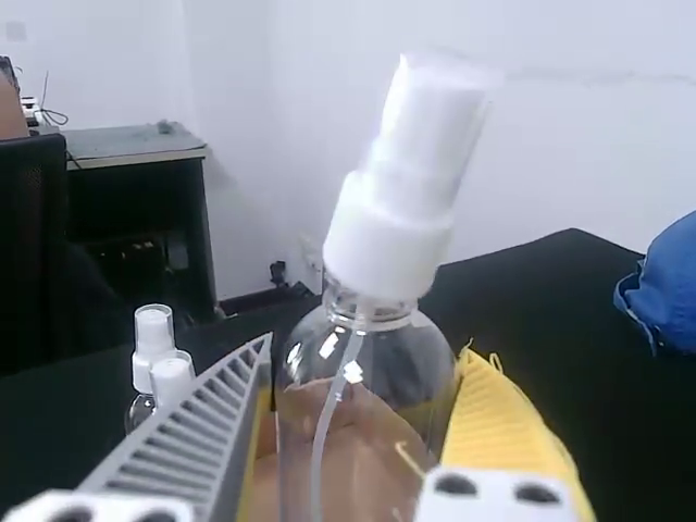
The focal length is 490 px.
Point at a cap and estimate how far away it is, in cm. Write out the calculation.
Location: (153, 318)
Edges: (136, 347), (174, 350)
Apparent size = sqrt((174 - 136)^2 + (350 - 347)^2) = 38 px
Real size: about 1.8 cm
Distance = focal length * real size / apparent size = 490 * 1.8 / 38 = 23.2 cm
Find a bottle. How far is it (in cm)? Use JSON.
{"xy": [368, 381], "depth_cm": 10.4}
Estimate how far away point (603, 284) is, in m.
0.57
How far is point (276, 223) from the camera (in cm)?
166.0
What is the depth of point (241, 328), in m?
0.49
